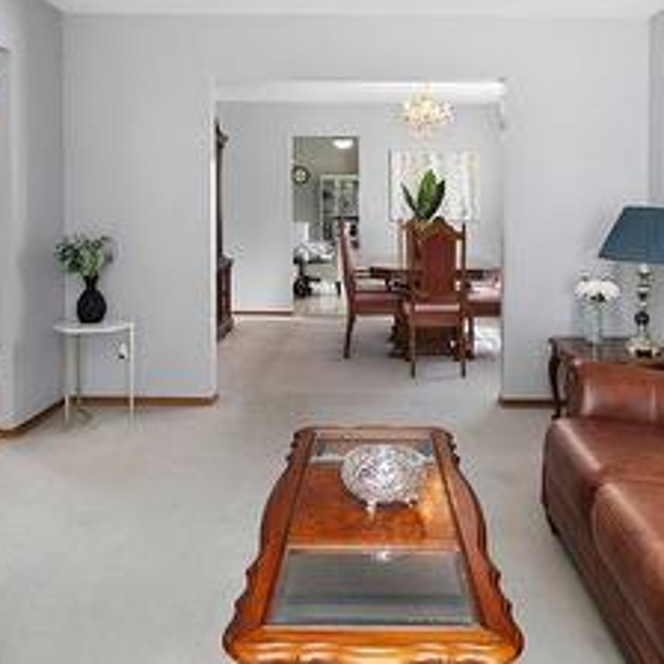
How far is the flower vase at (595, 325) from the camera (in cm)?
404.1
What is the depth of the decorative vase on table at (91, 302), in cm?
404.7
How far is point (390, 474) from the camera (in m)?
1.792
